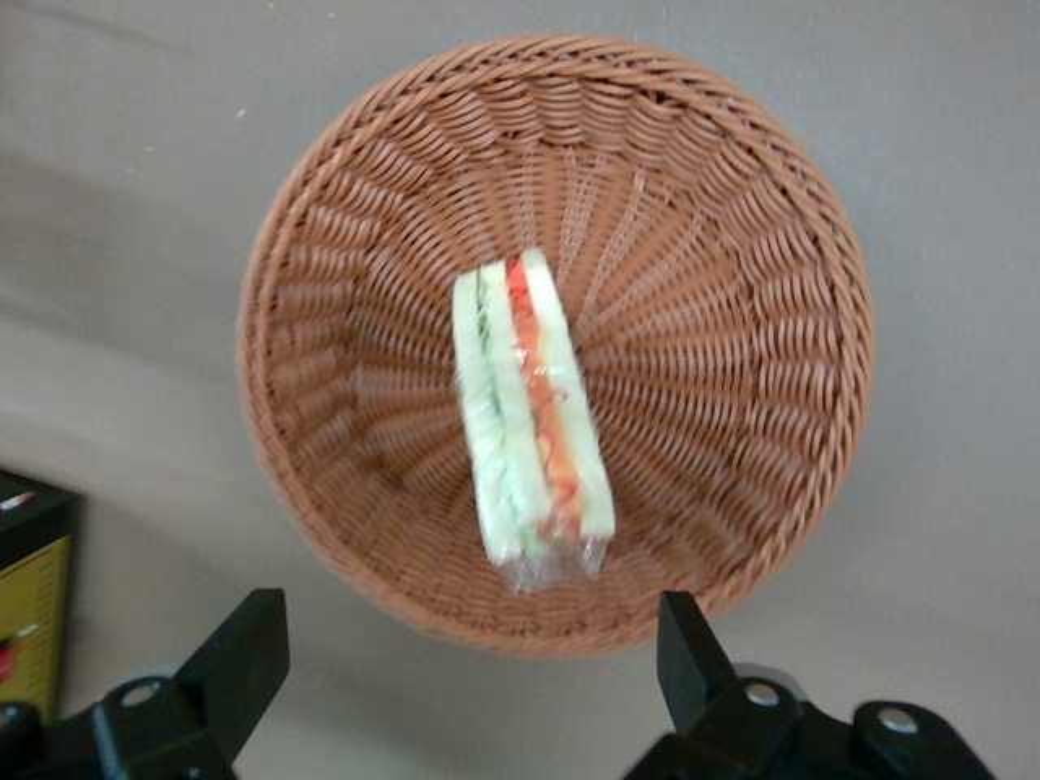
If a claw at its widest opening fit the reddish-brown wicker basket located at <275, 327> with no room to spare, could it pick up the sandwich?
yes
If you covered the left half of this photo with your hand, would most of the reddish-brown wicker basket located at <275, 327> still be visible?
no
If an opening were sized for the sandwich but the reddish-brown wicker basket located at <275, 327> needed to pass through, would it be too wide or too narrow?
too narrow
